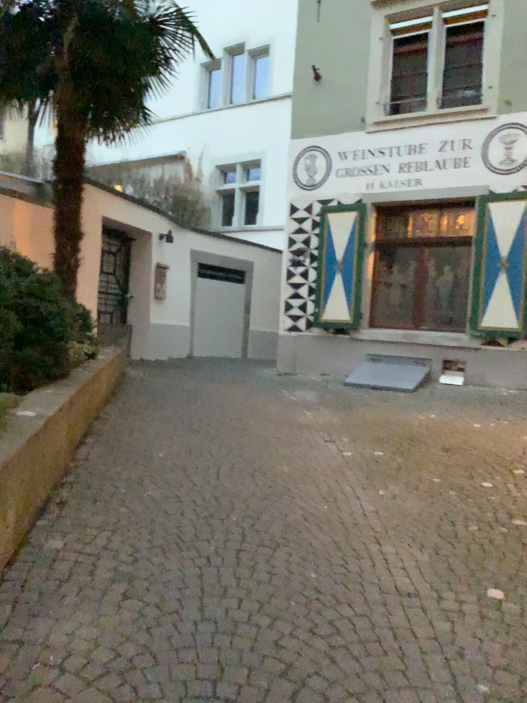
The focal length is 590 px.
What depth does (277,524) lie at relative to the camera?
3172 millimetres

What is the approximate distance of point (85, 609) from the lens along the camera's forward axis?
216 centimetres

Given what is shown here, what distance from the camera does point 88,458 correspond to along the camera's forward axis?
152 inches

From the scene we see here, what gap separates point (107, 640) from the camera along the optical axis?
1999 mm

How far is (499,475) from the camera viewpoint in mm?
4227

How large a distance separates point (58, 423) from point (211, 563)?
1203 mm

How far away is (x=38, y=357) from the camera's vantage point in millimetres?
3953

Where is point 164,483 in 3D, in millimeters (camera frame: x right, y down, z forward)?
(-601, 857, 3604)

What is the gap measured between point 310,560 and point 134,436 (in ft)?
7.18

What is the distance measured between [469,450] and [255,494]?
7.04 ft

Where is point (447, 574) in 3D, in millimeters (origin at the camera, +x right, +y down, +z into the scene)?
(870, 1082, 2758)

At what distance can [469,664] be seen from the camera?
6.86ft

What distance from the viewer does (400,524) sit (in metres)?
3.35

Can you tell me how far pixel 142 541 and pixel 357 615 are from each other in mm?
1045

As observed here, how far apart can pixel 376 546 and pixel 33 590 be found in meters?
1.66

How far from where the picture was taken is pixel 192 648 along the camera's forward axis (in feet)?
6.62

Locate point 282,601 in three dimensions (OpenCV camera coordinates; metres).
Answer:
(0.08, 1.05, 2.38)
